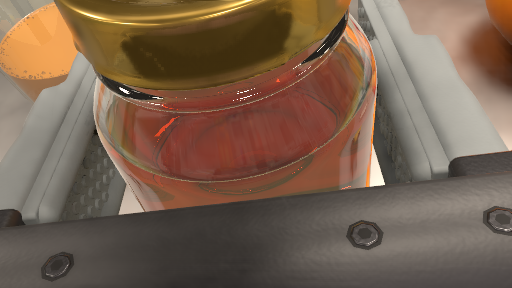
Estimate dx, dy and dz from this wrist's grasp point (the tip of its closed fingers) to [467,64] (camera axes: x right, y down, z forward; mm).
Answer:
(111, -10, 83)

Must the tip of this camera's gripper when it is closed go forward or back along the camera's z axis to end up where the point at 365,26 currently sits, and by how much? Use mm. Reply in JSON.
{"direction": "back", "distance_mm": 21}

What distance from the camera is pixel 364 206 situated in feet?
0.215

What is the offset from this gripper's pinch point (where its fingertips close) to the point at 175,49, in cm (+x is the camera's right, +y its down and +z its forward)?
(-0.8, 1.5, -7.8)

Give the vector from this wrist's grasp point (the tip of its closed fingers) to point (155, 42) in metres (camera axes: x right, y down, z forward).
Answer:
(-0.011, 0.014, -0.079)

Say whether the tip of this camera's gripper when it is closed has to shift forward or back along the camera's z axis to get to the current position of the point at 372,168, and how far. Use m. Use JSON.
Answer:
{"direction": "forward", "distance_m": 0.052}

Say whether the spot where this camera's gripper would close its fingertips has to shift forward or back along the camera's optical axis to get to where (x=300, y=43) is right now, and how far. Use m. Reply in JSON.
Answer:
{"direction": "back", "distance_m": 0.071}

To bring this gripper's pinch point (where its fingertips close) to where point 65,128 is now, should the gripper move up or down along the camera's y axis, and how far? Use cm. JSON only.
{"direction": "down", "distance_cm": 2.7}

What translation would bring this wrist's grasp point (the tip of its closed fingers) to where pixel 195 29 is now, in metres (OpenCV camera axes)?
(-0.005, 0.013, -0.081)

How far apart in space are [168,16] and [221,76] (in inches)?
0.52

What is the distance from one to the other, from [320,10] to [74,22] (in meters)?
0.041

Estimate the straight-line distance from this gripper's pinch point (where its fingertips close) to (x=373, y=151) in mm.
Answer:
88

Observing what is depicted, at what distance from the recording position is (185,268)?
62 mm

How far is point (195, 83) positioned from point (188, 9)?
0.042ft

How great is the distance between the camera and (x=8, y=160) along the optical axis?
0.102 metres

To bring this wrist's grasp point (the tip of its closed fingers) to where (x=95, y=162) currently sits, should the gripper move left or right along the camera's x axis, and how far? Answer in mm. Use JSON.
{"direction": "left", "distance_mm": 36}

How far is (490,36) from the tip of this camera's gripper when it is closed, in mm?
161

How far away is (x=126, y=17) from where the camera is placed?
7.1cm

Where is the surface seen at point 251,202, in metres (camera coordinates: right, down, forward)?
(-0.001, 0.009, 0.069)

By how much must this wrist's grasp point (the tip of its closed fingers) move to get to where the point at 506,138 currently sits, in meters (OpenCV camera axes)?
(0.113, 0.028, 0.051)
